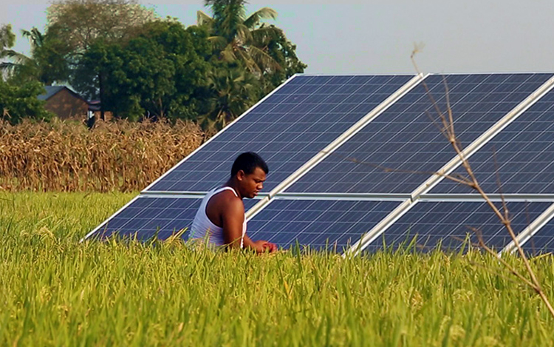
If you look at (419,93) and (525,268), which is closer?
(525,268)

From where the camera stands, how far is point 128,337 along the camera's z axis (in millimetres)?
3959

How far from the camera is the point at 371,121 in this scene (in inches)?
410

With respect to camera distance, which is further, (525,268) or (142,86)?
(142,86)

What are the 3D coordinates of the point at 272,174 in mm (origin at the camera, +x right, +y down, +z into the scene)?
(-45, 7, 9875)

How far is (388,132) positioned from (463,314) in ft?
18.5

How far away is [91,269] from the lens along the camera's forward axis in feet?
20.7

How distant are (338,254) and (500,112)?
3749mm

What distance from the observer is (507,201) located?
28.2 ft

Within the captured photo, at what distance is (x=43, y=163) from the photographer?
27219 millimetres

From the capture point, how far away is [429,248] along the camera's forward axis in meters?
7.82

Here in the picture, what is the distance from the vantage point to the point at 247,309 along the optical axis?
454 cm

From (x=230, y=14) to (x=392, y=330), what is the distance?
75.5 m

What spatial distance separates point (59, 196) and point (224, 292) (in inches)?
648

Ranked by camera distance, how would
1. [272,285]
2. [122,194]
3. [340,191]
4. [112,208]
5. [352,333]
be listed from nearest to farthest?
[352,333]
[272,285]
[340,191]
[112,208]
[122,194]

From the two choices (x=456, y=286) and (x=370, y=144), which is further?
(x=370, y=144)

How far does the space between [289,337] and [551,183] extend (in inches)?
213

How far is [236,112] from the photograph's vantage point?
7131cm

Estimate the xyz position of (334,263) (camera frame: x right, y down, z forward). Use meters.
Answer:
(0.37, 0.57, 6.71)

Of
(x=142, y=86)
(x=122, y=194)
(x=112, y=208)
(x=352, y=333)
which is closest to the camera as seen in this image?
(x=352, y=333)

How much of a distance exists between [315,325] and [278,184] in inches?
212

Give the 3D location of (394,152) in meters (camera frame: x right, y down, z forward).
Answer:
(1.09, -0.20, 9.72)

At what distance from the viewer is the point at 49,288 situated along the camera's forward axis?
543 centimetres
